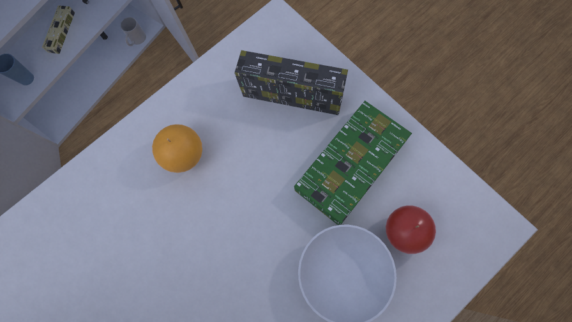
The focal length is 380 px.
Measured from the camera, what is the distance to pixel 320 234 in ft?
1.833

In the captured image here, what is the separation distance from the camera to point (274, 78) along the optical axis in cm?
58.6

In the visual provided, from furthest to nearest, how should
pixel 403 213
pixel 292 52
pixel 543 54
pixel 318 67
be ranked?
pixel 543 54 > pixel 292 52 > pixel 318 67 > pixel 403 213

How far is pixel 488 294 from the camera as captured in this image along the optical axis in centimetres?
139.2

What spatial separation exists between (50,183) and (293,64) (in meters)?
0.458

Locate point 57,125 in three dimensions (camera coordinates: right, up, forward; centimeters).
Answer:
(-99.5, 15.4, 165.8)

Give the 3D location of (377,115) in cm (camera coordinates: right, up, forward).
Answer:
(14.7, 7.3, 61.0)

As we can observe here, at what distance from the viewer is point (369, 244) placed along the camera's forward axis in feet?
1.873

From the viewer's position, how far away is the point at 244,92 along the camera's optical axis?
0.655m

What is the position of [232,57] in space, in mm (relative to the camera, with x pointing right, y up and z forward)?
(-99, 189, 698)

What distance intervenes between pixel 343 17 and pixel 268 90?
1.280 m

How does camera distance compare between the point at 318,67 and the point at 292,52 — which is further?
the point at 292,52

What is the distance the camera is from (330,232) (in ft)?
1.865

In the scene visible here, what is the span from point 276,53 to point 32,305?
574mm

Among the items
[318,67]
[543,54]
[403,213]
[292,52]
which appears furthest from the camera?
[543,54]

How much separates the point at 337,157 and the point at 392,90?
1.145 m

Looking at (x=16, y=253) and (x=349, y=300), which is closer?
(x=349, y=300)

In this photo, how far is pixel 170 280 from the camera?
0.595 meters

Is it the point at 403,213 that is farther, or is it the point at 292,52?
the point at 292,52

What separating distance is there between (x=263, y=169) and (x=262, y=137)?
58mm

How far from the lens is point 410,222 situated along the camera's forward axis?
1.760 ft

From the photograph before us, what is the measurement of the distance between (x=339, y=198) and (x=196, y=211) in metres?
0.233

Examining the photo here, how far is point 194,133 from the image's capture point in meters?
0.607
